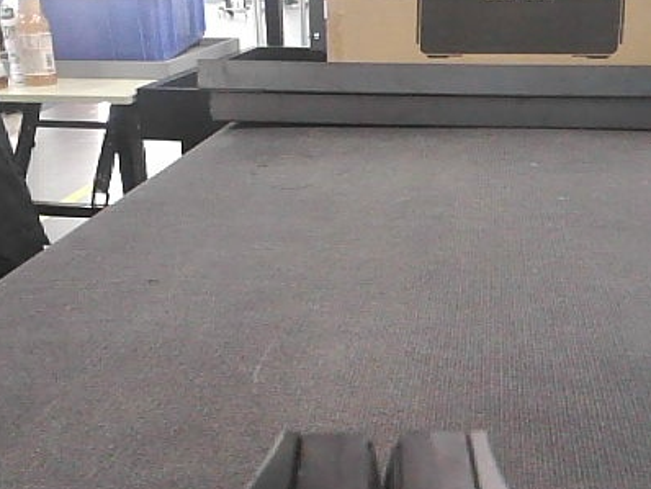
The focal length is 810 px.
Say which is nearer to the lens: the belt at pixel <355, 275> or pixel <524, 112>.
The belt at pixel <355, 275> is closer.

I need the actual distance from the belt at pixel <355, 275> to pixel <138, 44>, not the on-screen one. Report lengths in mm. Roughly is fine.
Best guess: 1131 mm.

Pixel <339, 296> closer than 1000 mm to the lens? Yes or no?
Yes

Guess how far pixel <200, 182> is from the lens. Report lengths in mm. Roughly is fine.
814 mm.

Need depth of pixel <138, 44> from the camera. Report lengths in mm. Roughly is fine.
Estimated at 1565 mm.

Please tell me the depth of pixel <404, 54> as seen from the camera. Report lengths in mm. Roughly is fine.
Depth: 1012 mm.

